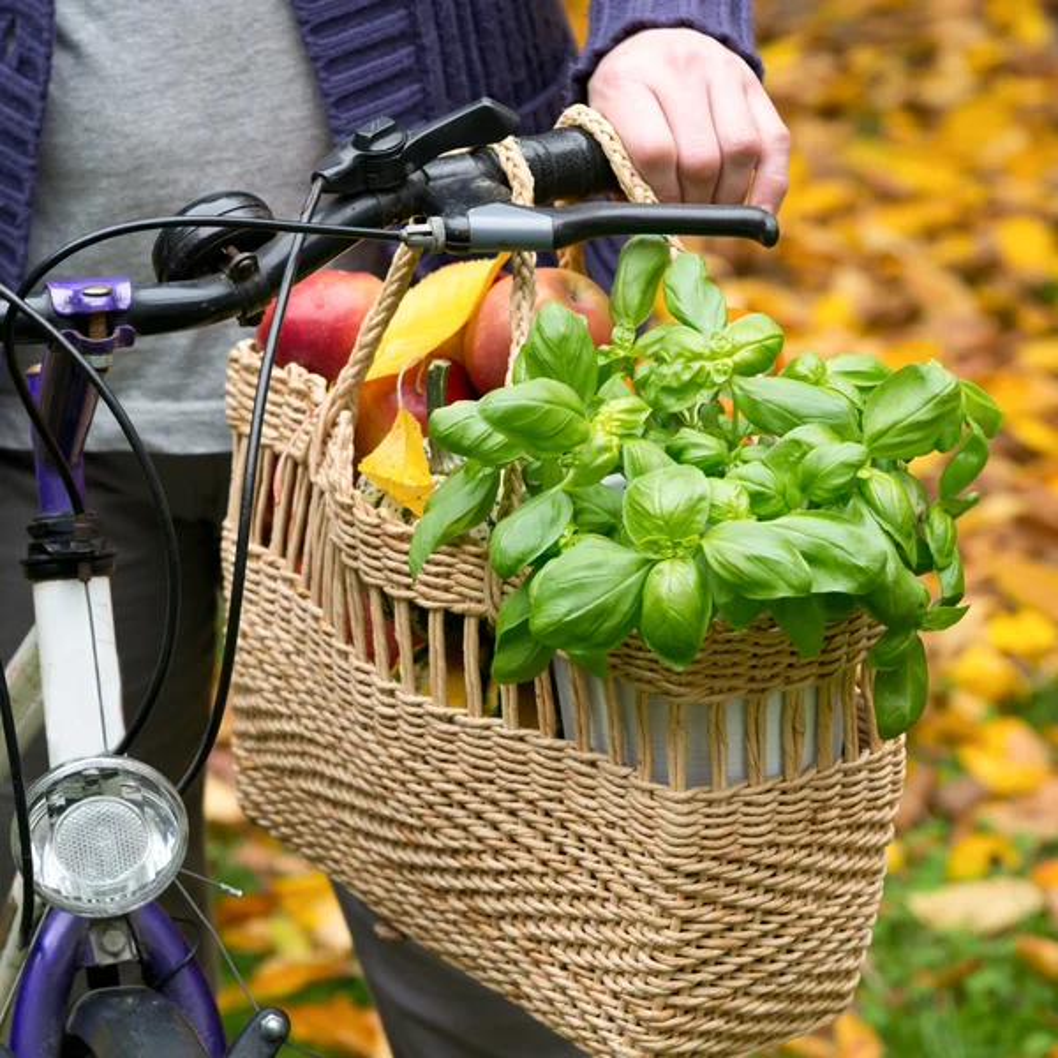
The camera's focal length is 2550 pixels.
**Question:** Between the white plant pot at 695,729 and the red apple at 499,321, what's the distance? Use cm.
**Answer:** 23.8

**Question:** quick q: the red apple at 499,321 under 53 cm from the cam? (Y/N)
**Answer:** N

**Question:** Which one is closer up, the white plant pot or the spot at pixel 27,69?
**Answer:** white plant pot

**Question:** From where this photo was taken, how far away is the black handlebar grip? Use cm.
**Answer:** 125.2

